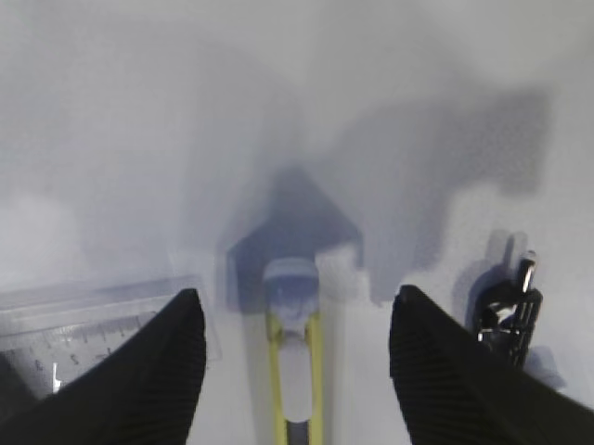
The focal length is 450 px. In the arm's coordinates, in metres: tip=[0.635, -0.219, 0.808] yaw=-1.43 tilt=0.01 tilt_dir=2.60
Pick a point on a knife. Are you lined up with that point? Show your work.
Knife: pixel (295, 372)
Spot straight below the gripper: (294, 300)
Error right in the image: about 0.000 m
Error up in the image: about -0.021 m
Image right, in the arm's axes = (cos(yaw), sin(yaw)) = (cos(-1.43), sin(-1.43)) = (0.140, -0.990)
Image up, in the arm's axes = (-sin(yaw), cos(yaw)) = (0.990, 0.140)
Move = error right * image right + error up * image up = 0.000 * (0.140, -0.990) + (-0.021) * (0.990, 0.140) = (-0.021, -0.003) m
New position = tip + move = (0.635, -0.219) + (-0.021, -0.003) = (0.614, -0.222) m
Length of the move = sqrt((-0.021)^2 + (-0.003)^2) = 0.021 m
Lined up (within 0.02 m)? 0.021 >= 0.02, so no
